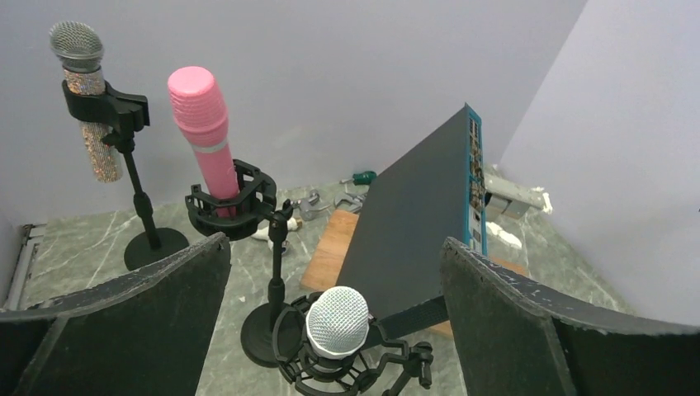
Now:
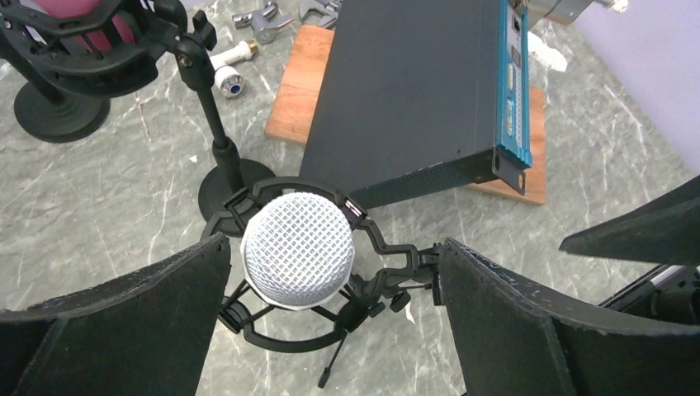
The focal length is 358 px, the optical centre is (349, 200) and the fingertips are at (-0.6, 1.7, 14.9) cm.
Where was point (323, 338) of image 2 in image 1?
[342, 393]
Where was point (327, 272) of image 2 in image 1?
[355, 324]
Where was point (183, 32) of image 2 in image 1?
[275, 209]
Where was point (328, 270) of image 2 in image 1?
[355, 323]
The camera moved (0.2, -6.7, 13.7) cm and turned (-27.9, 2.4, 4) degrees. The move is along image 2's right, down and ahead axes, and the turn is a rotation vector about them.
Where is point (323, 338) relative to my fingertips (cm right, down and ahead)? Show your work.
Match in image 1: (342, 393)
Lens distortion: small
Corrected for the turn = (342, 393) rotated by (27.9, -2.4, -4) degrees = (335, 203)
Shift in y = 203 - 338 = -135 px
Pixels from centre = 203 - 200 = 3 px
Depth = (focal length · move down - pixels from centre · move ahead) / shift = (358 · (-6.7) - 3 · 13.7) / (-135) = (-2398.6 - 41.1) / (-135) = -2439.7 / (-135) = 18.1 cm
Right of the camera = (x - centre x) · depth / focal length = (323 - 349) · 18.1 / 358 = -1.3 cm
Down from the camera = (y - centre y) · depth / focal length = (338 - 200) · 18.1 / 358 = 7.0 cm
From the fingertips = (right, down, depth) - fingertips = (-1.3, 7.0, 18.1) - (-0.6, 1.7, 14.9) = (-0.7, 5.3, 3.2) cm
Would the fingertips close on that exact spot? no
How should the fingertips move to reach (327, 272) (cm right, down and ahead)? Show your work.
Match in image 1: (355, 324)
Lens distortion: small
Corrected for the turn = (355, 324) rotated by (27.9, -2.4, -4) degrees = (342, 145)
Shift in y = 145 - 272 = -127 px
Pixels from centre = 145 - 200 = -55 px
Depth = (focal length · move down - pixels from centre · move ahead) / shift = (358 · (-6.7) - (-55) · 13.7) / (-127) = (-2398.6 - (-753.5)) / (-127) = -1645.1 / (-127) = 13.0 cm
Right of the camera = (x - centre x) · depth / focal length = (327 - 349) · 13.0 / 358 = -0.8 cm
Down from the camera = (y - centre y) · depth / focal length = (272 - 200) · 13.0 / 358 = 2.6 cm
From the fingertips = (right, down, depth) - fingertips = (-0.8, 2.6, 13.0) - (-0.6, 1.7, 14.9) = (-0.2, 0.9, -1.9) cm
Would the fingertips close on that exact spot? yes
